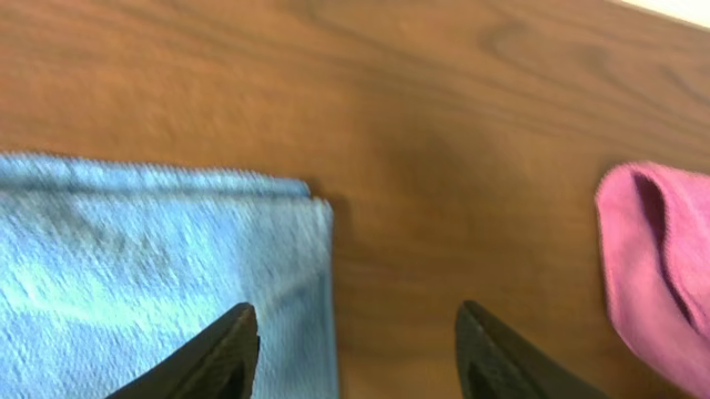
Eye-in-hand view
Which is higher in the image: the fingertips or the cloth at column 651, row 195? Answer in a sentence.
In the image, the cloth at column 651, row 195 appears higher than the fingertips.

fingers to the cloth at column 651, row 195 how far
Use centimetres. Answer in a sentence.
I estimate 23.4 cm.

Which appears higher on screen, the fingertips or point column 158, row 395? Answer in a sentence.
The fingertips are higher in the image.

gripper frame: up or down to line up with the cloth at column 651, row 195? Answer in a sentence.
Move the gripper down.

